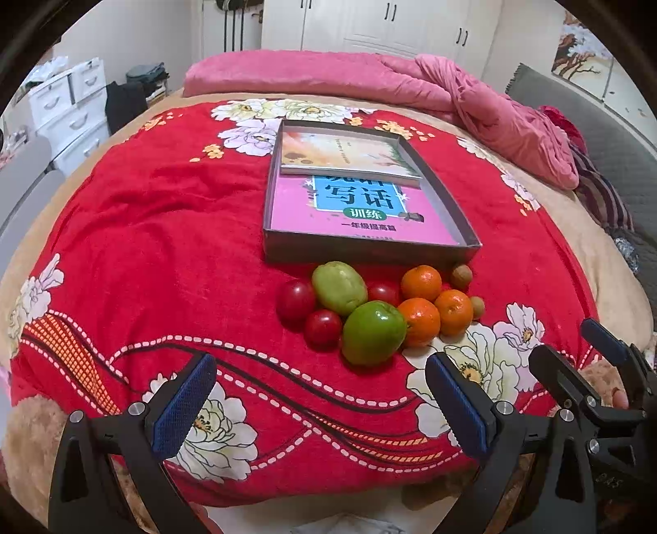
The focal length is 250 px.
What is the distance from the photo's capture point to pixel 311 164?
1.023ft

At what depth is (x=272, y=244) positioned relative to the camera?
21.3 cm

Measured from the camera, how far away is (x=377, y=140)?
1.346ft

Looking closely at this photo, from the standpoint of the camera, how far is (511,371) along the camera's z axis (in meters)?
0.188

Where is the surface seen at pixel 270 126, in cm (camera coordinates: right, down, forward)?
(-9.8, -28.7, 40.1)

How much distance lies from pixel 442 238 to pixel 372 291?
13.5 cm

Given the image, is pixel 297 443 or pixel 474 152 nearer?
pixel 297 443

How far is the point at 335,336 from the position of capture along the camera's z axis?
0.617 feet

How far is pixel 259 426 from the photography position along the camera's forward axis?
15.3cm

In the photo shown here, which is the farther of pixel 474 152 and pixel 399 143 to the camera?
pixel 474 152

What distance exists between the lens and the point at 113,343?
6.04 inches

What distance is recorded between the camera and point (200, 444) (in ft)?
0.464

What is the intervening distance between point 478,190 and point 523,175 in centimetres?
39.5

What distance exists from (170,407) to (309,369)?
0.123 metres

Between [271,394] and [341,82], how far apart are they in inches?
32.15

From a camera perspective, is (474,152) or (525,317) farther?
(474,152)

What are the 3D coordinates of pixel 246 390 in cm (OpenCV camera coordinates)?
(-5.5, 7.7, 16.3)

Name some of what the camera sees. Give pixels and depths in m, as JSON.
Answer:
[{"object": "paler green fruit", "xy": [339, 288], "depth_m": 0.197}, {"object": "green apple", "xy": [373, 338], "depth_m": 0.170}, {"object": "shallow grey box", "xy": [366, 249], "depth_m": 0.223}, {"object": "pink book", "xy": [361, 214], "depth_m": 0.280}, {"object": "red floral blanket", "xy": [144, 255], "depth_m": 0.208}]
